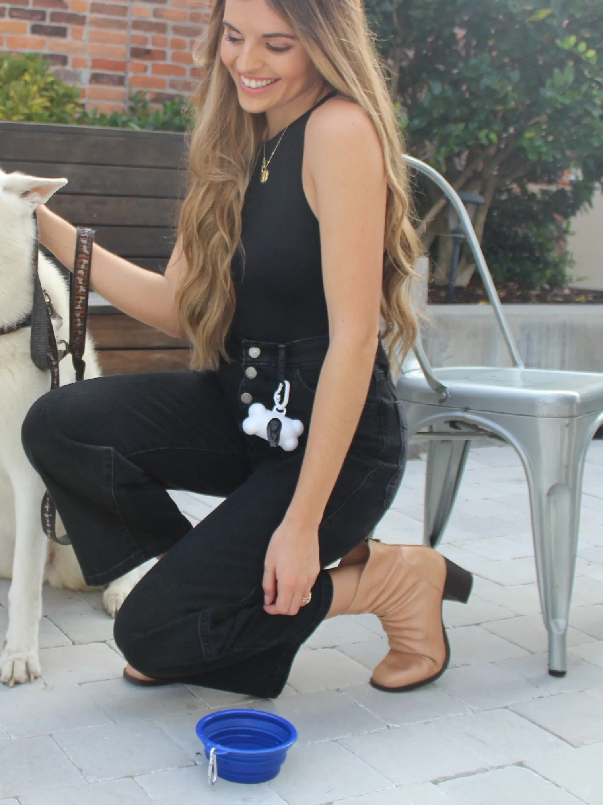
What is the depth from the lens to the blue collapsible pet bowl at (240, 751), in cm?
184.5
